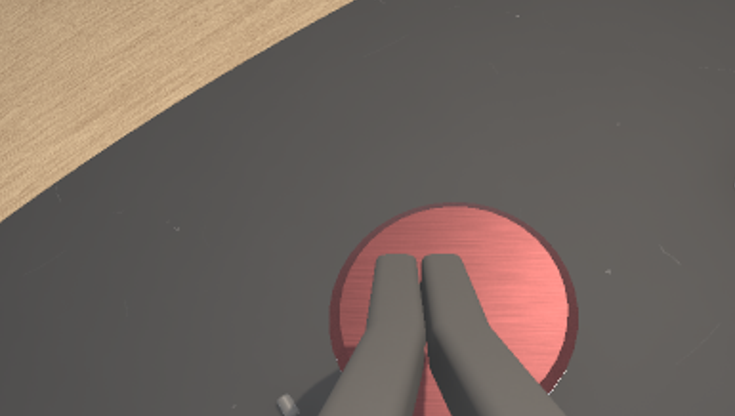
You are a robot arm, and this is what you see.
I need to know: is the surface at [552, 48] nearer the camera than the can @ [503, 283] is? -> no
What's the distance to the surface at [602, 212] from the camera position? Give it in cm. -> about 28.5cm
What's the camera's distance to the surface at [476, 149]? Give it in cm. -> about 31.6cm
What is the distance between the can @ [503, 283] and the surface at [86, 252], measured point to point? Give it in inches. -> about 10.3in
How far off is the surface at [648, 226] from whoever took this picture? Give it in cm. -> about 27.7cm
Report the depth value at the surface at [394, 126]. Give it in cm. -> about 33.1cm
